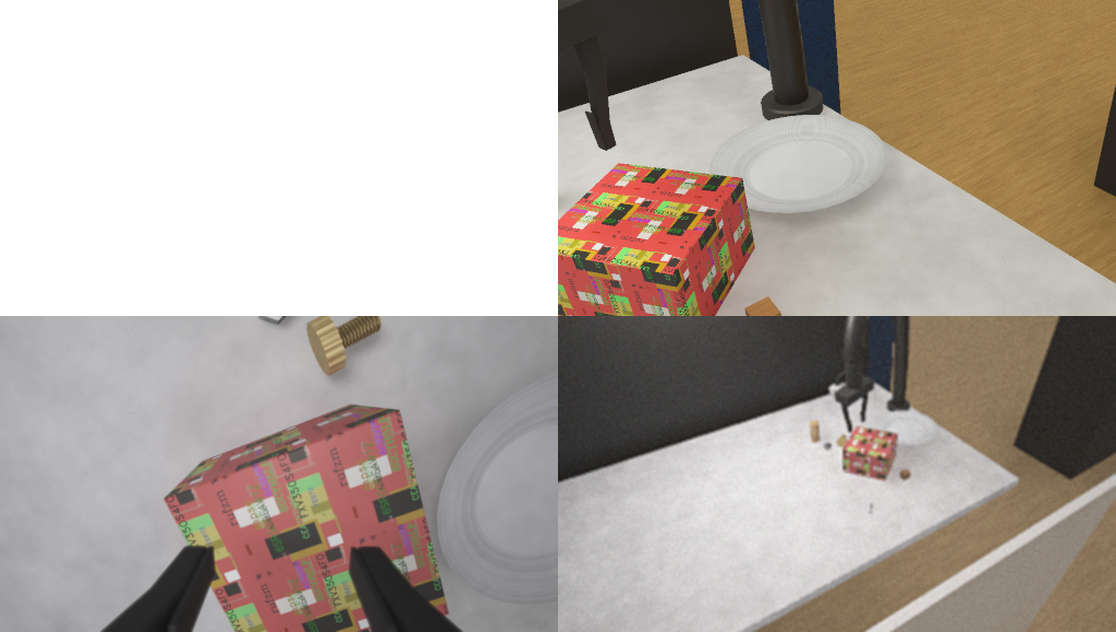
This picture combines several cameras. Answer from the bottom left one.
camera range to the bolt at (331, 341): 176 millimetres
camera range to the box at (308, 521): 153 millimetres
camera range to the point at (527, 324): 211 millimetres
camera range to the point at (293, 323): 206 millimetres
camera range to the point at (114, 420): 221 millimetres
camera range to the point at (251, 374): 215 millimetres
